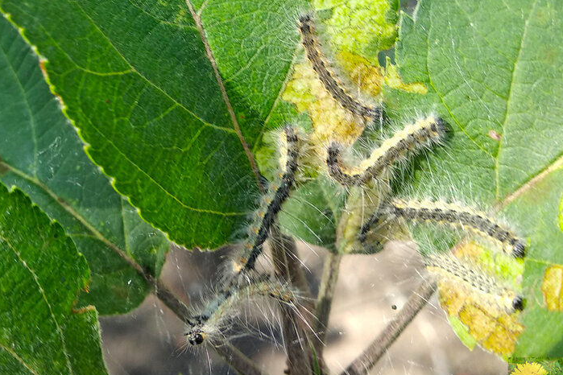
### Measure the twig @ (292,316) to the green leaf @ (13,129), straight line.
0.051 metres

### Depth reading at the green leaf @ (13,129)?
0.121 metres

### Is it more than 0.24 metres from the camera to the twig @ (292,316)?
no

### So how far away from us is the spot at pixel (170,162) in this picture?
0.093 metres

